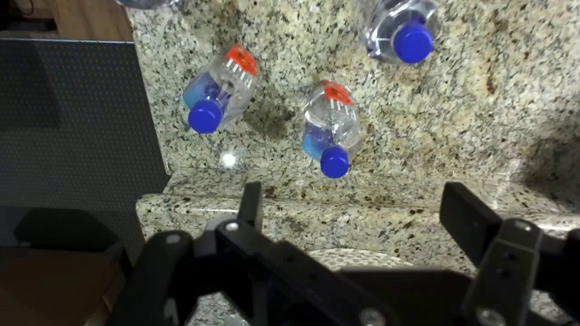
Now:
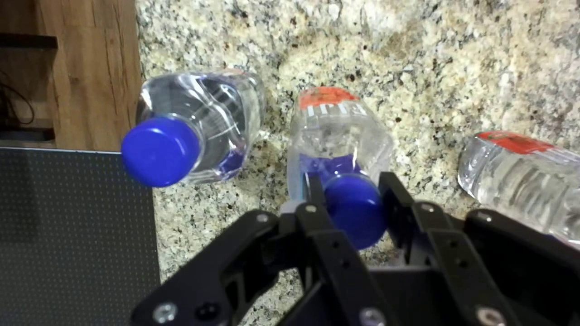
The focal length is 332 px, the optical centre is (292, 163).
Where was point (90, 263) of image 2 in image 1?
[110, 145]
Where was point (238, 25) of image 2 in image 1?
out of view
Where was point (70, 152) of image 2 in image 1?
[74, 42]
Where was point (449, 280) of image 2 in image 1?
on the gripper
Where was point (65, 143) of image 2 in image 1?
[67, 32]
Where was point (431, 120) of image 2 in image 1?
out of view
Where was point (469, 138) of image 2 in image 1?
out of view
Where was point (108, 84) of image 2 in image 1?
out of view
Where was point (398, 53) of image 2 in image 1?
out of view
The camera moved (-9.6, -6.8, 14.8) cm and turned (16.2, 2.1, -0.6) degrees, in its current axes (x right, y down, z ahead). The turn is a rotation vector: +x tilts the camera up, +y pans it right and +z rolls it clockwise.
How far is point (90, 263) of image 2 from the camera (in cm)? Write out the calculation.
In image 1: (110, 145)
Lens distortion: small
With the camera's turn undone = (110, 145) rotated by (-16.2, -2.1, 0.6) degrees = (89, 239)
Disparity in y = 239 - 263 = -24 px
Pixels from centre = 239 - 163 = 76 px
Depth = (focal length · move down - pixels from centre · move ahead) / disparity = (332 · (-6.8) - 76 · 14.8) / (-24) = (-2257.6 - 1124.8) / (-24) = -3382.4 / (-24) = 140.9 cm
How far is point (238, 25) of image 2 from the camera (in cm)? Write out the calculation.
In image 1: out of view, so can't triangulate
Depth by eye ≈ 29.4 cm
